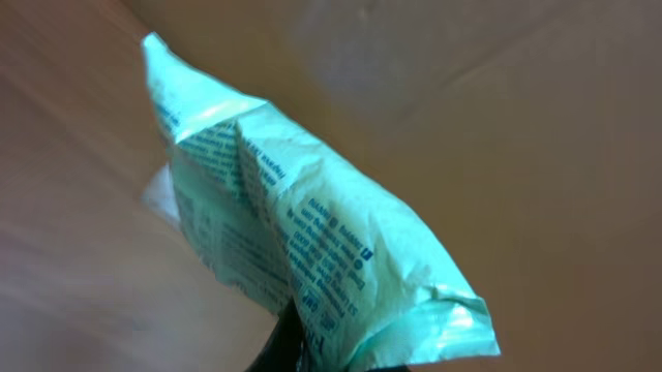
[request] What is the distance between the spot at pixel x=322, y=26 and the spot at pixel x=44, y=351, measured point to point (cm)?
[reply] 35.9cm
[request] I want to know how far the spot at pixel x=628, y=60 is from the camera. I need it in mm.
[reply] Its depth is about 241mm.
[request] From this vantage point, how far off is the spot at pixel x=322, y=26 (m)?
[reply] Close to 0.329m.
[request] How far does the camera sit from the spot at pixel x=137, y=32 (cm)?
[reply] Somewhere near 39.3cm.
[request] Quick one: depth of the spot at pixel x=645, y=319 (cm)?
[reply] The spot at pixel x=645, y=319 sits about 36.9cm away.
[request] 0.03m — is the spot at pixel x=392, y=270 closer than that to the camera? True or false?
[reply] false
